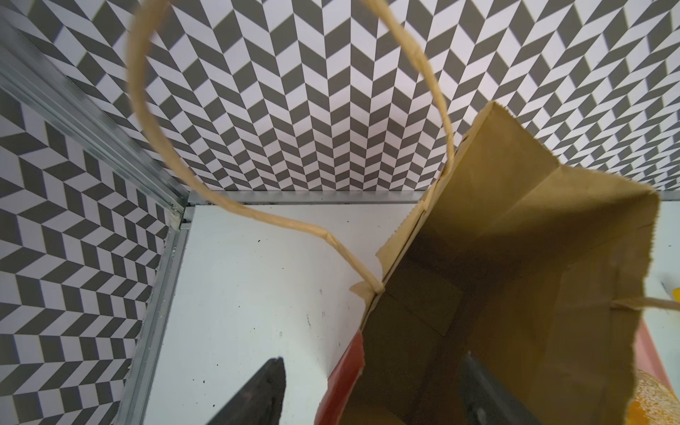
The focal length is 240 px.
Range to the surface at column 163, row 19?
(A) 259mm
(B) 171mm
B
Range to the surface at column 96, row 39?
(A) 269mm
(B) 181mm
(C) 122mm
B
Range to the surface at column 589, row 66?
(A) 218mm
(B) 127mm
A
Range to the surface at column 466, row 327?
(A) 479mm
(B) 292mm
B
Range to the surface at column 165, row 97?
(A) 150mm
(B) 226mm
B
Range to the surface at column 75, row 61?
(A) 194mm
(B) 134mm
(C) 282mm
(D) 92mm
A
